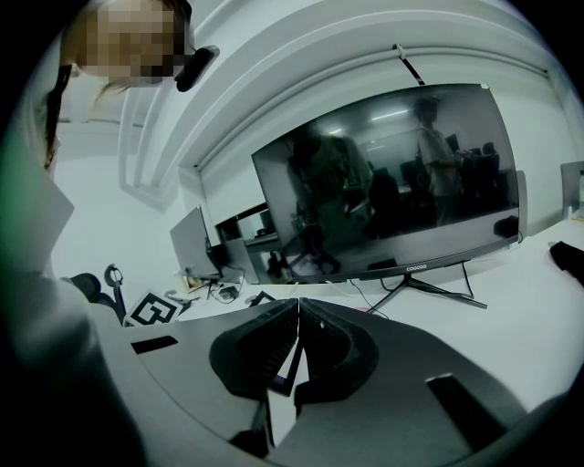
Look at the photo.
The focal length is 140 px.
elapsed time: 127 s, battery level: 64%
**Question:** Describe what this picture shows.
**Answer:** A fisheye view from a gripper with dark fingers shows a white surface with a large dark screen on a stand, a black-and-white marker and other items to the left, and a person with a pixelated face at the upper left.

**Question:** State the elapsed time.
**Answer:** The elapsed time is 127 s.

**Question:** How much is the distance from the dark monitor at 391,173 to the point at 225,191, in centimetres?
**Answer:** Just about 109.7 centimeters.

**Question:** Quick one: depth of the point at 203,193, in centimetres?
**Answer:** I'd say 112.7 centimeters.

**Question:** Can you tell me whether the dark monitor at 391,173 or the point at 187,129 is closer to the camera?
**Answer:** The nearer one is the dark monitor at 391,173.

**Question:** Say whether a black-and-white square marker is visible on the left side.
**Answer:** Yes, there is a black-and-white square marker on the left.

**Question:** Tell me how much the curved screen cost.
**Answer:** Can't tell from the photo.

